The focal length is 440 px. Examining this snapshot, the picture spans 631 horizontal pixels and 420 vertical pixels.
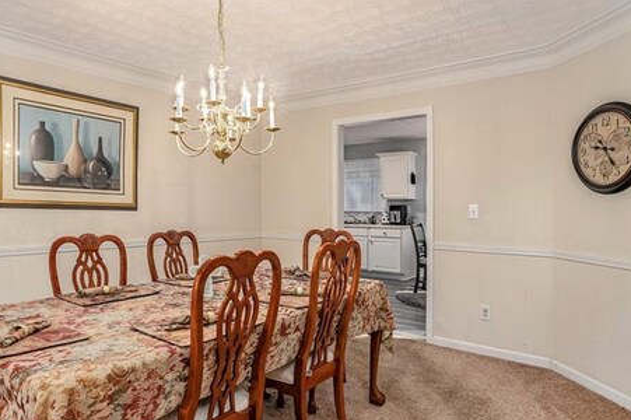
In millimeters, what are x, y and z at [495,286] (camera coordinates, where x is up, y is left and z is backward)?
(-614, -1453, -3691)

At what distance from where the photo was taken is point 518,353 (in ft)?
11.7

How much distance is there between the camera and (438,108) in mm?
3921

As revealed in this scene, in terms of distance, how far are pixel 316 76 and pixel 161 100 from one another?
1.45m

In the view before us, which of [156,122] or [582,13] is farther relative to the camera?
[156,122]

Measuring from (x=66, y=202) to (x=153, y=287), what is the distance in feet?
4.38

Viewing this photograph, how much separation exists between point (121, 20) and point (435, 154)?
271 centimetres

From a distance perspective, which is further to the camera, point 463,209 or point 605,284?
point 463,209

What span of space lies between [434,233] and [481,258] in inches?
17.2

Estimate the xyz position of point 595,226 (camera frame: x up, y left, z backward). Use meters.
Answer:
(-0.10, -1.85, -3.05)

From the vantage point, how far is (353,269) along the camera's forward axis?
7.35 ft

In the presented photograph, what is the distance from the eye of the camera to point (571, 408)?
9.08 ft

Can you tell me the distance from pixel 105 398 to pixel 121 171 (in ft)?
8.79

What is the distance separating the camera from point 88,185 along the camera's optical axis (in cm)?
339

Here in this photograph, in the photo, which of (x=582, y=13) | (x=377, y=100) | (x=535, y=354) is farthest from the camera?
(x=377, y=100)

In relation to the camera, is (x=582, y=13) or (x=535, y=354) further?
(x=535, y=354)

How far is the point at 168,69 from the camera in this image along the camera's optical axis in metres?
3.73

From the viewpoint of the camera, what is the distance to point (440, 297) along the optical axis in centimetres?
396

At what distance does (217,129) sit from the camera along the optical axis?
2.29 metres

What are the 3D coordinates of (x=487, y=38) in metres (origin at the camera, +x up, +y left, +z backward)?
(1.23, -1.22, -3.18)

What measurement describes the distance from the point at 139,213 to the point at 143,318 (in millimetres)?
2132

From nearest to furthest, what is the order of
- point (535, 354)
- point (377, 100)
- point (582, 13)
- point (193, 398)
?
point (193, 398) < point (582, 13) < point (535, 354) < point (377, 100)

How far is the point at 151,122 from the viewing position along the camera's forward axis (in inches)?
152
